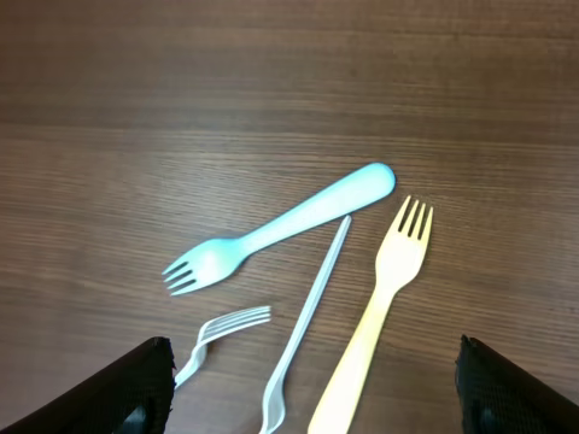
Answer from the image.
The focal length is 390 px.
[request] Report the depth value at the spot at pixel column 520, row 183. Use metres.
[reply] About 0.23 m.
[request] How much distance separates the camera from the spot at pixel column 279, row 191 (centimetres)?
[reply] About 25 cm.
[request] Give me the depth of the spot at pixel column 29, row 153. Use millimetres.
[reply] About 285 mm.
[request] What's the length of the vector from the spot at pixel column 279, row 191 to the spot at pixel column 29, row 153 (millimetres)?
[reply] About 180 mm.
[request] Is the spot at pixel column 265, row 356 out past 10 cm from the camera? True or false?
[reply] True.
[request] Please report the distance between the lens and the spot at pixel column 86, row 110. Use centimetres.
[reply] About 28 cm.
